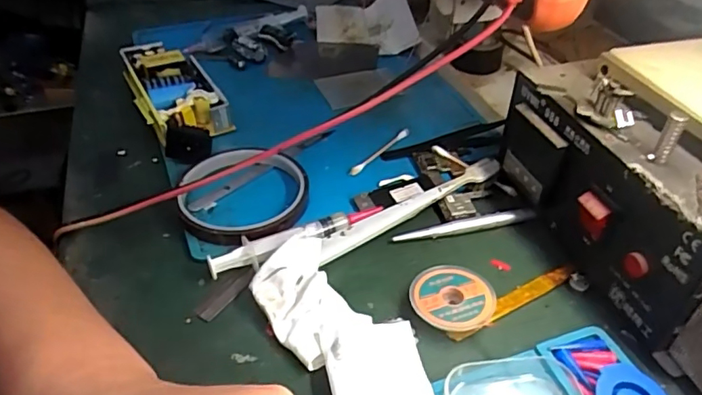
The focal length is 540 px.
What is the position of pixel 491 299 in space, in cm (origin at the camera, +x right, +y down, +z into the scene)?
(7.7, 5.6, 29.2)

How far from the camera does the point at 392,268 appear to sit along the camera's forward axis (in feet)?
1.05

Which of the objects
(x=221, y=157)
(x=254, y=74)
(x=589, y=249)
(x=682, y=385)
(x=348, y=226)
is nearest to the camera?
(x=682, y=385)

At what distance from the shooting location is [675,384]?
0.26 m

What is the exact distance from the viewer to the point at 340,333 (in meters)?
0.27

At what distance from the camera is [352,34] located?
1.794 ft

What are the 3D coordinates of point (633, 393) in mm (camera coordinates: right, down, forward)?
(130, 91, 243)

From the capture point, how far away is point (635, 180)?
0.832 feet

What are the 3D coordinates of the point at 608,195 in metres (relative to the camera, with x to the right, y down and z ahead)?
(0.133, -0.001, 0.274)

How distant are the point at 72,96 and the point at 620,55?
817 millimetres

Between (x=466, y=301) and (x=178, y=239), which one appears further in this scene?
(x=178, y=239)

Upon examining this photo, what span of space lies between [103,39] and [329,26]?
9.92 inches

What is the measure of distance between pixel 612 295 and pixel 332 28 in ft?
1.22

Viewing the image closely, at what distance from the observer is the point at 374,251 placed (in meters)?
0.33

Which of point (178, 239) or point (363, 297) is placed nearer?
point (363, 297)

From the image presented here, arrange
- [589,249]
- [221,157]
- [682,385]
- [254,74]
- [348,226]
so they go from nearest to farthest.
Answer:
1. [682,385]
2. [589,249]
3. [348,226]
4. [221,157]
5. [254,74]

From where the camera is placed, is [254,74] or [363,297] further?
[254,74]

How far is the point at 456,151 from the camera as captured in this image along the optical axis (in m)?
0.40

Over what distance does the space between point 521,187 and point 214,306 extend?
198 mm

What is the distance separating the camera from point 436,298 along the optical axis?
0.29 meters

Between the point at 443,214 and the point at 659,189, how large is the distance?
138 mm

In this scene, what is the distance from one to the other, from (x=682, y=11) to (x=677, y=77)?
9.91 inches

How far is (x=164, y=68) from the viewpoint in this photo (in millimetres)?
453
